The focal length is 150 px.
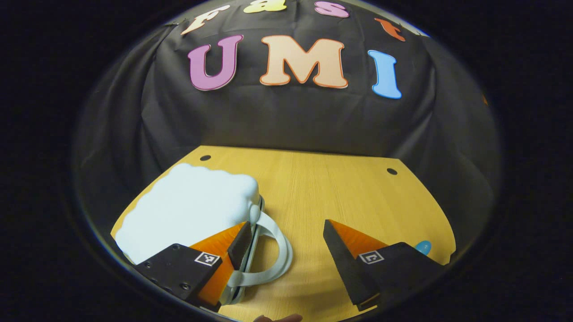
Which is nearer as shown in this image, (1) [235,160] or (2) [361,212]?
(2) [361,212]

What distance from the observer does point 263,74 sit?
44.8 cm

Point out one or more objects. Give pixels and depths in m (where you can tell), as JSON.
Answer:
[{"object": "closed white suitcase", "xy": [188, 210]}, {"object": "bench", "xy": [340, 188], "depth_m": 0.411}]

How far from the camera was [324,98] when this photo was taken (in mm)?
493

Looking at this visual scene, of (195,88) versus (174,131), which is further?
(174,131)

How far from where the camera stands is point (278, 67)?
0.426 metres

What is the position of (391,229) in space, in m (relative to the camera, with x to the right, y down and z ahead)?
(0.263, 0.187, 0.250)

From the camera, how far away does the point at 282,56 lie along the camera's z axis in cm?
39.6

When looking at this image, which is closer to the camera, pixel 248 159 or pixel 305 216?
pixel 305 216

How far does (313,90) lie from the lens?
0.477m

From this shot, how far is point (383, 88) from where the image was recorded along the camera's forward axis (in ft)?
1.395

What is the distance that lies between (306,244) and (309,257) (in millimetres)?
35

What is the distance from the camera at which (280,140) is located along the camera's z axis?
0.621 metres

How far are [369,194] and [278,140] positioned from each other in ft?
1.442

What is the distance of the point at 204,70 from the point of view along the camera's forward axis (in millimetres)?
419

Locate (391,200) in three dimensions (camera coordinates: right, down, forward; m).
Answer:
(0.324, 0.127, 0.341)

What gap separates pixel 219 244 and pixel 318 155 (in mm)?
554

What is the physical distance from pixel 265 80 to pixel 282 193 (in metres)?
0.473
